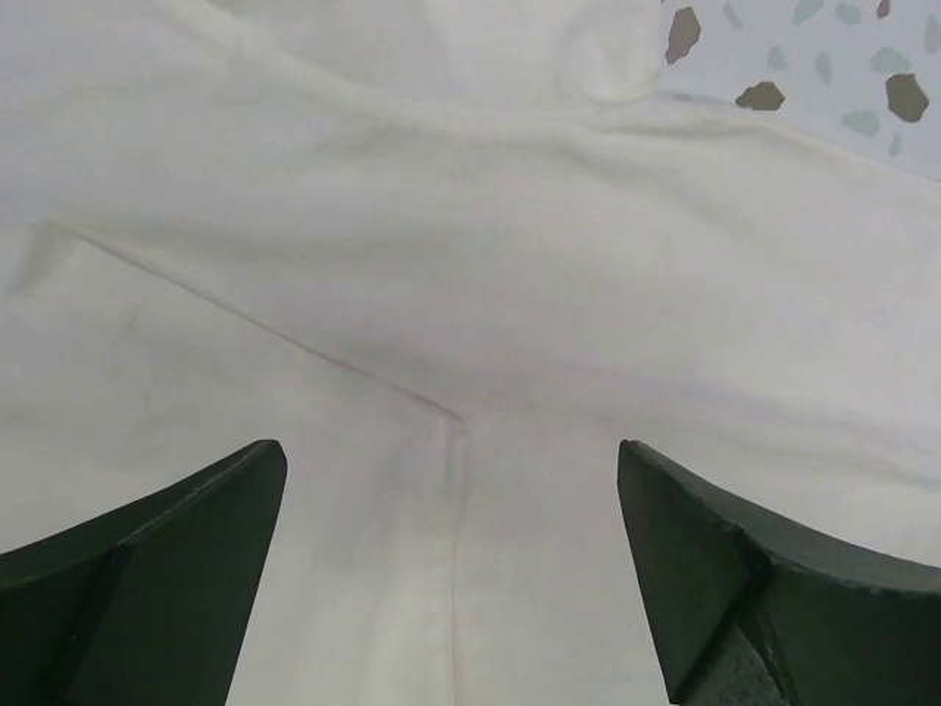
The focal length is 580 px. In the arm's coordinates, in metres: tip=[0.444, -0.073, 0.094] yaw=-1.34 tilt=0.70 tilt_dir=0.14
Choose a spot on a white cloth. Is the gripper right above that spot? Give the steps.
White cloth: pixel (387, 265)
Spot straight below the gripper: (441, 390)
Error right in the picture ≈ -0.020 m
Error up in the picture ≈ 0.049 m
Picture right, in the arm's axes = (cos(yaw), sin(yaw)) = (cos(-1.34), sin(-1.34)) = (0.229, -0.973)
Picture up, in the arm's axes = (-sin(yaw), cos(yaw)) = (0.973, 0.229)
Move = error right × picture right + error up × picture up = -0.020 × (0.229, -0.973) + 0.049 × (0.973, 0.229) = (0.043, 0.031) m
Goal = tip + move = (0.444, -0.073) + (0.043, 0.031) = (0.487, -0.042) m
Distance to move = √(0.043² + 0.031²) = 0.053 m
Lined up (within 0.02 m)? 0.053 ≥ 0.02, so no
